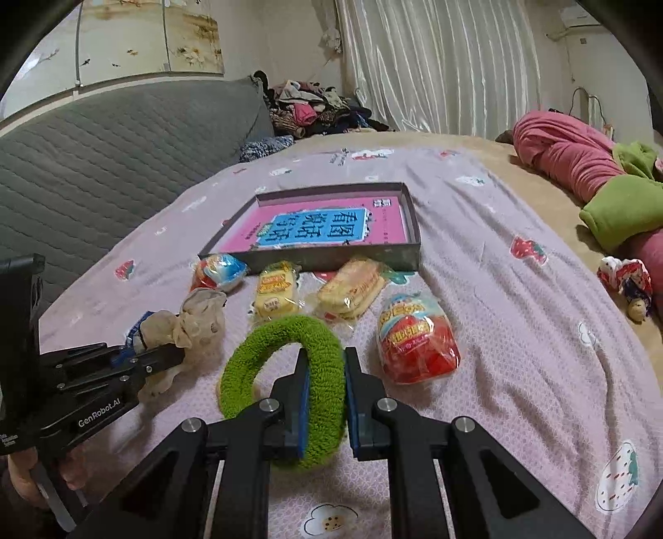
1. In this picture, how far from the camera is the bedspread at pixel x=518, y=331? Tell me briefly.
Roughly 0.179 m from the viewpoint.
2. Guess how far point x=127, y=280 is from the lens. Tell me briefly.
It's roughly 0.368 m from the lens.
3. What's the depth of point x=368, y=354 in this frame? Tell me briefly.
It's about 0.193 m away.
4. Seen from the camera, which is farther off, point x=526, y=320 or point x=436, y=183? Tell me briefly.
My answer is point x=436, y=183.
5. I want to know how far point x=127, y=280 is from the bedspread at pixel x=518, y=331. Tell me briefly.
0.581 m
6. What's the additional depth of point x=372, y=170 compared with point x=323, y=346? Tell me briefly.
0.471 m.
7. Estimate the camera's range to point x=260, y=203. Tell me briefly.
Maybe 0.509 m.
